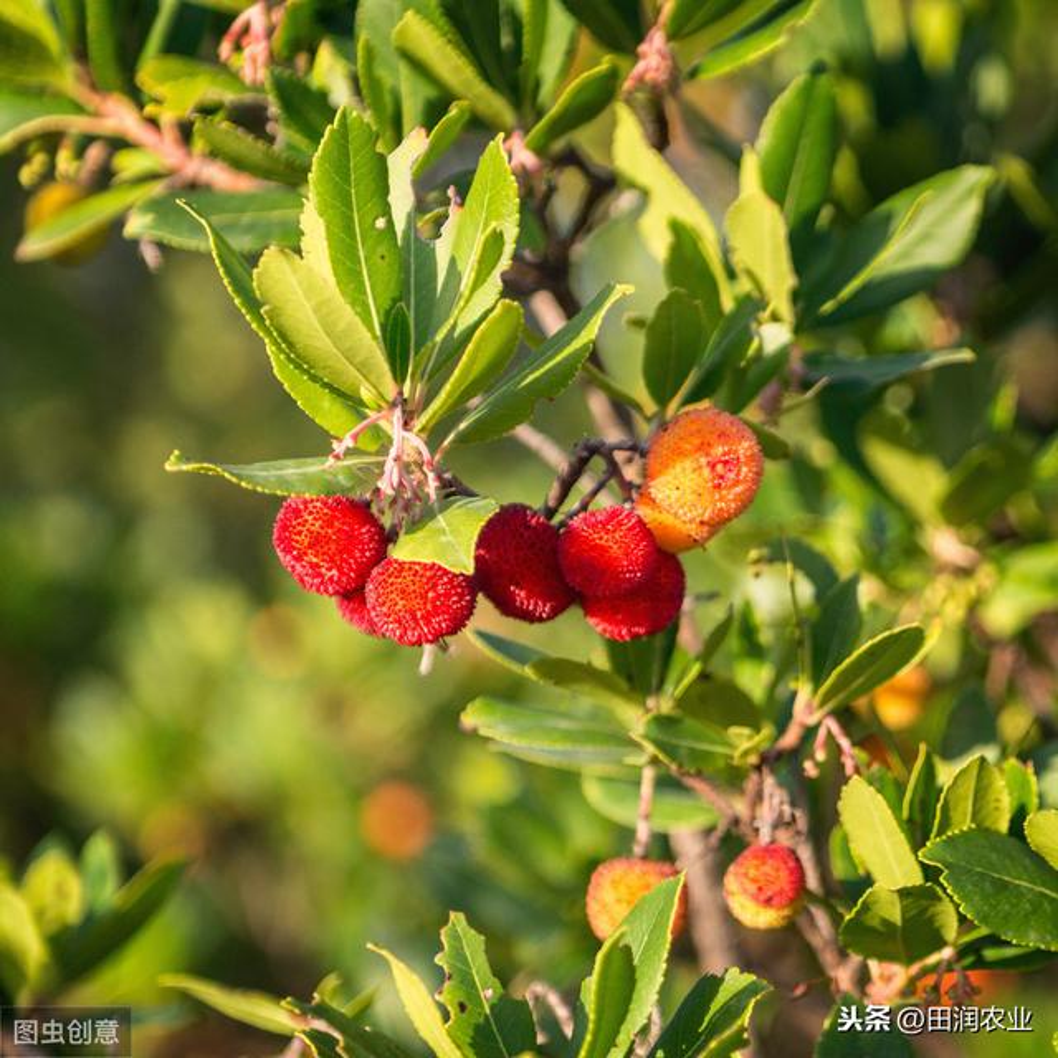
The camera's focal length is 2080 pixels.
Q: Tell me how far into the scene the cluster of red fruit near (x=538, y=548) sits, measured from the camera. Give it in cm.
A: 36.1 centimeters.
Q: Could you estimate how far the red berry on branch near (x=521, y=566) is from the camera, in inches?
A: 14.1 inches.
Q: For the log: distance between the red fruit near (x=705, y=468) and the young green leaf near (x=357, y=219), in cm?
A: 7.3 centimeters.
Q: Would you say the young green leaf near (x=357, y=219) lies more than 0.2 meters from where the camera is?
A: Yes.
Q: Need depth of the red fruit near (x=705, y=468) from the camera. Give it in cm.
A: 36.1 centimeters.
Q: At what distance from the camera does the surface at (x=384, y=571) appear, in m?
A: 0.348 meters.
